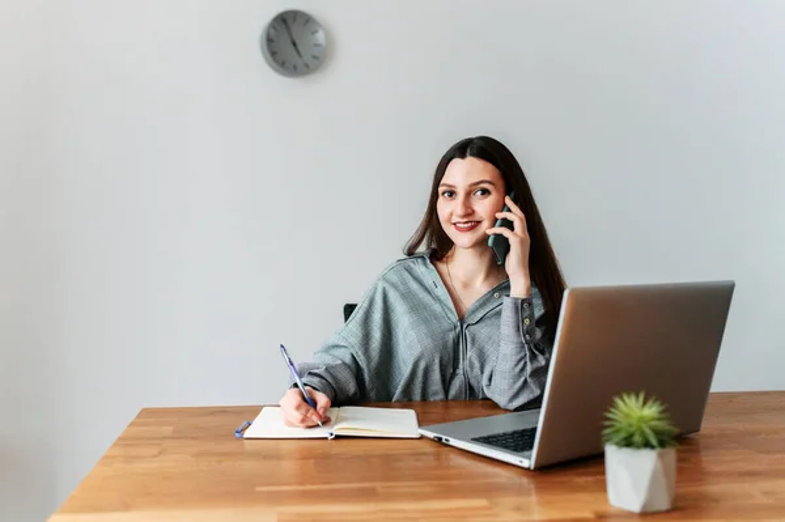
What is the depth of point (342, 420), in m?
1.65
